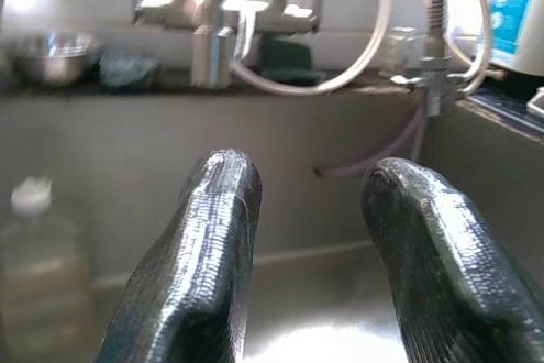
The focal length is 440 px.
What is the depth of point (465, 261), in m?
0.062
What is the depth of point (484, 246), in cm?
6.4
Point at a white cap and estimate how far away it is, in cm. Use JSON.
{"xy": [31, 199], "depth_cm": 35.3}
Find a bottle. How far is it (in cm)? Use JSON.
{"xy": [41, 270], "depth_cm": 38.1}
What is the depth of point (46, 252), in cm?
37.9
